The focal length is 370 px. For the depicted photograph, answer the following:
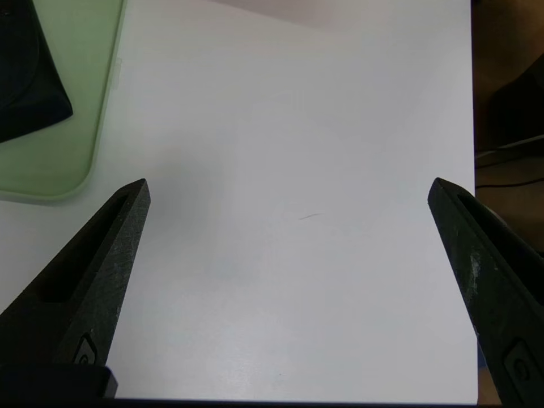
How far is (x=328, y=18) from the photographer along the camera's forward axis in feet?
1.355

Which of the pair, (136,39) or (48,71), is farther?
(136,39)

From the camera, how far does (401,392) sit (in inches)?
14.16

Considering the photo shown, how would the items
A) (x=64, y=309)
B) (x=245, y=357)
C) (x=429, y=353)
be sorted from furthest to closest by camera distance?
(x=429, y=353)
(x=245, y=357)
(x=64, y=309)

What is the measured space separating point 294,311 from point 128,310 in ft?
0.480

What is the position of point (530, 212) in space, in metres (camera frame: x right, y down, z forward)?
(1.039, 0.033, 1.515)

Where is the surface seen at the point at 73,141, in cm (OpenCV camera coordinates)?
(-17.0, -5.3, 30.6)

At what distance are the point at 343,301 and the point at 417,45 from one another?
31.5 cm

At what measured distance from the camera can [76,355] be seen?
70 mm

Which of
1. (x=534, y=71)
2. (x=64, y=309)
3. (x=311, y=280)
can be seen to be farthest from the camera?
(x=534, y=71)

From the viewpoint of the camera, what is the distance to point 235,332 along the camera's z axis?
1.054 feet

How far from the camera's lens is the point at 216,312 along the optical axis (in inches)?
12.58

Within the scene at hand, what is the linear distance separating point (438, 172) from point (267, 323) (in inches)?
10.05

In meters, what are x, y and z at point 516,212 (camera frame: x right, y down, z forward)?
(0.968, 0.035, 1.492)

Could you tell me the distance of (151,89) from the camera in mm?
337

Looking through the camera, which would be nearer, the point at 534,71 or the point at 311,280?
the point at 311,280

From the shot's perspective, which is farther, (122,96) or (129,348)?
(122,96)

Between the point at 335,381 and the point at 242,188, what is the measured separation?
0.199 metres

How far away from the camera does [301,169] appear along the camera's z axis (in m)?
0.369

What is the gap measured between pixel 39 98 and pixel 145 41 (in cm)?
11.3

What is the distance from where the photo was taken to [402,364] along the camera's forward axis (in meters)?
0.365

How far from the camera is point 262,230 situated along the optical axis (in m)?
0.345

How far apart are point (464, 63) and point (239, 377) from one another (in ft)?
1.459
